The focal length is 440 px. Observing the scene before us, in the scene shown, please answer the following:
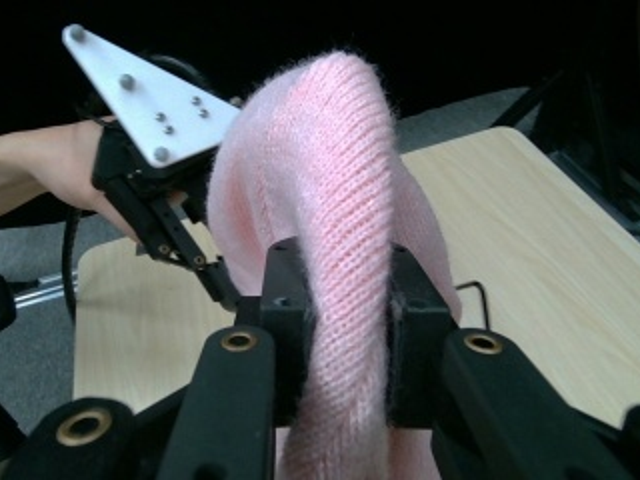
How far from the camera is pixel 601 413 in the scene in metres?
0.38

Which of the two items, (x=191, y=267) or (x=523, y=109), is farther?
(x=523, y=109)

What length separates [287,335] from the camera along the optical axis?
7.9 centimetres

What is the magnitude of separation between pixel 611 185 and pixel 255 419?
157.2 centimetres

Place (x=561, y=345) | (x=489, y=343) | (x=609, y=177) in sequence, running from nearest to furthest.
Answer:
1. (x=489, y=343)
2. (x=561, y=345)
3. (x=609, y=177)

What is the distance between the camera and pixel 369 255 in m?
0.08

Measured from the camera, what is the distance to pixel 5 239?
146.2cm

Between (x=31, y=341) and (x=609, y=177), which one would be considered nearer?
(x=31, y=341)

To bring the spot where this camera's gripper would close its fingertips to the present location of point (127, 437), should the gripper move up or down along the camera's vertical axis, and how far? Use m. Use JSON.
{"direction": "down", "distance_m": 0.019}

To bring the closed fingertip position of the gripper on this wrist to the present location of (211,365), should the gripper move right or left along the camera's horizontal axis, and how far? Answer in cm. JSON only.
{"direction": "left", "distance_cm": 1.8}

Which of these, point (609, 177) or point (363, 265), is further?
point (609, 177)

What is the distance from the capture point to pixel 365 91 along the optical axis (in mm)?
85

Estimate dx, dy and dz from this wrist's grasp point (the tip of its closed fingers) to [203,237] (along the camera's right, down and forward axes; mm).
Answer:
(-145, -10, 412)

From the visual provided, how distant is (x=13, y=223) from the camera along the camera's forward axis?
1.18m

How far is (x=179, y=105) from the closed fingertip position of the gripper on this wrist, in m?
0.14

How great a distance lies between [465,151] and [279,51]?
62.8 centimetres

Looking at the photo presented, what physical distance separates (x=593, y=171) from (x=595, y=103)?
230 millimetres

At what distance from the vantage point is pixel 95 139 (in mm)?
258

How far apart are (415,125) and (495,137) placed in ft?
3.44

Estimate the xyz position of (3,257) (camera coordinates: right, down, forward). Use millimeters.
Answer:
(-1084, 58, 1407)

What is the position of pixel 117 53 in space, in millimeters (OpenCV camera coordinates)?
(-92, -84, 190)

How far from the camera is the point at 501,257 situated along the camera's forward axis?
48.3 cm

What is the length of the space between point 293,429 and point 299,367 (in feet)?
0.04

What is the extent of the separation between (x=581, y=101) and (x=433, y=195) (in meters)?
1.12

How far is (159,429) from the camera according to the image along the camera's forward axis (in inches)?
2.50

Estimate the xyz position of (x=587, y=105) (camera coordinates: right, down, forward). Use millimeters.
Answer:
(793, -403, 1343)

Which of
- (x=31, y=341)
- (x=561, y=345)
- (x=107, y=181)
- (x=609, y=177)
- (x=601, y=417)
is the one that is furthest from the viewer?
(x=609, y=177)
